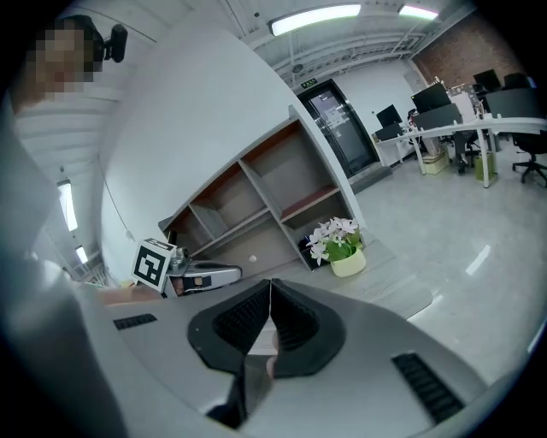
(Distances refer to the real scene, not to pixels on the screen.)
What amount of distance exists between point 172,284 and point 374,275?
0.533 meters

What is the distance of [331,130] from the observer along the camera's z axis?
2617 millimetres

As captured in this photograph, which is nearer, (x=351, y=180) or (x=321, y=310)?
(x=321, y=310)

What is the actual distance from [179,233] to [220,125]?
0.651 m

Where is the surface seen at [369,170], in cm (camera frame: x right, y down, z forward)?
(236.7, -114.8, 265.8)

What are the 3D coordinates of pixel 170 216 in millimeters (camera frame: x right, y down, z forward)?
(-707, -8, 748)

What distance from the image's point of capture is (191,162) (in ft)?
1.986

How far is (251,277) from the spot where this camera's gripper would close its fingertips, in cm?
74.2

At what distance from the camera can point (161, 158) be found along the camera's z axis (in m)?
0.630

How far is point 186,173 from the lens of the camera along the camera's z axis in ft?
2.061

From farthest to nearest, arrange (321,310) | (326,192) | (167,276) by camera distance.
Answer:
(326,192), (167,276), (321,310)

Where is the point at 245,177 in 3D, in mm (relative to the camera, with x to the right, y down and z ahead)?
(-131, -186, 583)

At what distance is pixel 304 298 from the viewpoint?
75 millimetres

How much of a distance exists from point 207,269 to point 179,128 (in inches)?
31.75

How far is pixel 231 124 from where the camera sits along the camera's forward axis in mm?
515

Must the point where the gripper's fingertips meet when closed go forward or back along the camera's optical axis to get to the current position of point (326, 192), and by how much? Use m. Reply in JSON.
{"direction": "forward", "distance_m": 0.338}

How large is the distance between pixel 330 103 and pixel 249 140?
341.3 centimetres

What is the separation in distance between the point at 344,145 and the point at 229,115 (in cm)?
315.6

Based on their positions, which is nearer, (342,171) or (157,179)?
(342,171)

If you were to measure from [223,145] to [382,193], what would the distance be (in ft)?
8.981

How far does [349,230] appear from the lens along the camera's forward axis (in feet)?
1.249

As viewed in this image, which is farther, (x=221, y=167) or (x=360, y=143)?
(x=360, y=143)

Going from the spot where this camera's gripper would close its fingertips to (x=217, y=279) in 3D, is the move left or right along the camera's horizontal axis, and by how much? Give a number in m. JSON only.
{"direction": "left", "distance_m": 0.089}

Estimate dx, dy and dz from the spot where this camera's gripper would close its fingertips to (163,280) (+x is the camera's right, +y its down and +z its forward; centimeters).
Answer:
(-15.7, 4.1, 4.0)

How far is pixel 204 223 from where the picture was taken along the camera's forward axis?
0.553 metres

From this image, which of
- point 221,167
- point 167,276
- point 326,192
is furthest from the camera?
point 221,167

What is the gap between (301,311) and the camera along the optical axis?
0.068 m
